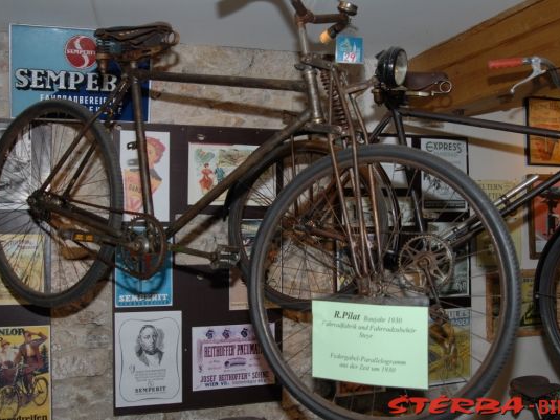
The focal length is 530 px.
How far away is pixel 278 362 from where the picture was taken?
42.8 inches

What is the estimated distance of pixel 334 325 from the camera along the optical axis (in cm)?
97

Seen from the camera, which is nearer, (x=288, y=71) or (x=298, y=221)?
(x=298, y=221)

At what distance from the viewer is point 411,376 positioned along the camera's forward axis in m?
0.91

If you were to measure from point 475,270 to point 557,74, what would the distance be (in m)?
0.95

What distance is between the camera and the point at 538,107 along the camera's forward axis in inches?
82.6

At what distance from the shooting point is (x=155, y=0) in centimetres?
139

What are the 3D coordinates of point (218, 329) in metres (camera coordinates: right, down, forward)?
(-0.20, 0.39, 1.74)

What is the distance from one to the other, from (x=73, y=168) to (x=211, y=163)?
428 mm

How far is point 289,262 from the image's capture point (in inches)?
70.2

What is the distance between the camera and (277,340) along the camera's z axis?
5.84 feet

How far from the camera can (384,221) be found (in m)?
1.42

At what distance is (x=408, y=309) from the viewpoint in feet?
2.99

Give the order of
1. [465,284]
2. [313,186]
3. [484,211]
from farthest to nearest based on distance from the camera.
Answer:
[465,284] → [313,186] → [484,211]

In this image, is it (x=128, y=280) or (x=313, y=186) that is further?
(x=128, y=280)

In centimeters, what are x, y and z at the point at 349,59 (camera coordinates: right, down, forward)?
(16, -35, 125)

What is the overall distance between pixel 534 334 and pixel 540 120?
2.81ft

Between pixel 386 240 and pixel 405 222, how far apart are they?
1.46ft

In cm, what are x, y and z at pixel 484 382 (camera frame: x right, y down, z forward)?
(35, 29, 90)

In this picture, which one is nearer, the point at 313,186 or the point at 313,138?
the point at 313,186

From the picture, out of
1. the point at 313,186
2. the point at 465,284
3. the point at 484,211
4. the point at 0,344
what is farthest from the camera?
the point at 465,284

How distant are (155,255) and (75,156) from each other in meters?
0.54

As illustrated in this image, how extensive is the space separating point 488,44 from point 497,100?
0.69ft
